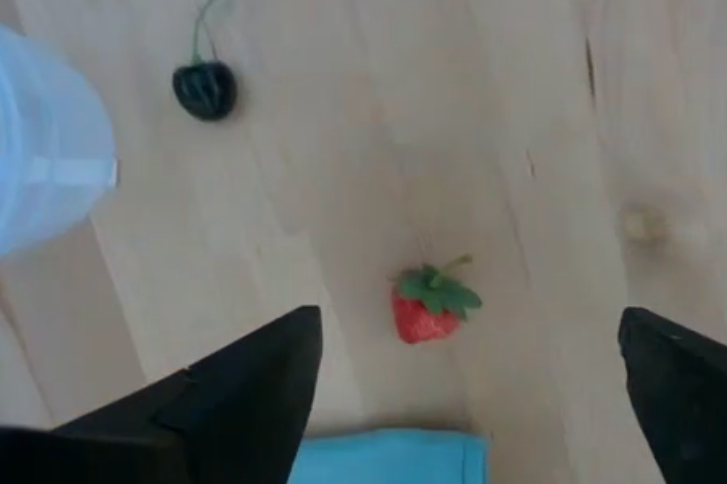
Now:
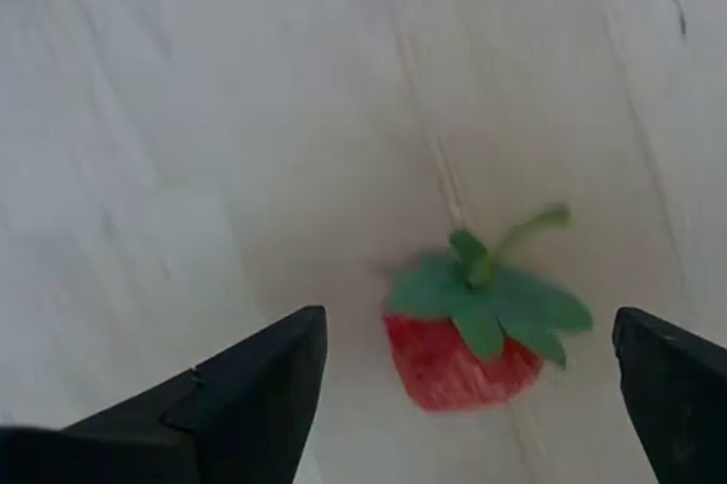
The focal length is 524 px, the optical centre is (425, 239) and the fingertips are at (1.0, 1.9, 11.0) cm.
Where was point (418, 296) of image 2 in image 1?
[407, 290]
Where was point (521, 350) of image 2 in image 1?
[450, 315]
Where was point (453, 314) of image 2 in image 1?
[423, 299]
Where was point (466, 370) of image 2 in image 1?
[428, 324]
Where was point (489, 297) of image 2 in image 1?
[439, 292]
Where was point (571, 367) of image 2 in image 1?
[475, 323]
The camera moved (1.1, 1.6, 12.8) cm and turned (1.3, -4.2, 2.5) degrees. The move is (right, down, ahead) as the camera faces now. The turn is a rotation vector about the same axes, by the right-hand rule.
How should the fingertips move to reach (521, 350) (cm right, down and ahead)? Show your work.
In image 1: (450, 315)
Lens distortion: small
Corrected for the turn = (450, 315) rotated by (-1.3, 4.2, -2.5) degrees = (492, 326)
Parallax in x = 492 - 521 = -29 px
Pixels from centre = 492 - 425 = 67 px
Depth = (focal length * move right - pixels from centre * move ahead) / parallax = (524 * 1.1 - 67 * 12.8) / (-29) = (576.4 - 857.6) / (-29) = -281.2 / (-29) = 9.7 cm
Right of the camera = (x - centre x) * depth / focal length = (521 - 425) * 9.7 / 524 = 1.8 cm
Down from the camera = (y - centre y) * depth / focal length = (350 - 239) * 9.7 / 524 = 2.1 cm
Offset = (right, down, depth) - fingertips = (1.8, 2.1, 9.7) - (1.0, 1.9, 11.0) = (0.8, 0.2, -1.3) cm
If I closed now, would that point be between the fingertips? yes
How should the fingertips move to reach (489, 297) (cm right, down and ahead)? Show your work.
In image 1: (439, 292)
Lens distortion: small, but the shift is too small to rely on once the turn is undone
Depth by eye ~ 10.5 cm
Right of the camera = (x - centre x) * depth / focal length = (489 - 425) * 10.5 / 524 = 1.3 cm
Down from the camera = (y - centre y) * depth / focal length = (297 - 239) * 10.5 / 524 = 1.2 cm
Offset = (right, down, depth) - fingertips = (1.3, 1.2, 10.5) - (1.0, 1.9, 11.0) = (0.3, -0.7, -0.5) cm
If I closed now, would that point be between the fingertips? yes
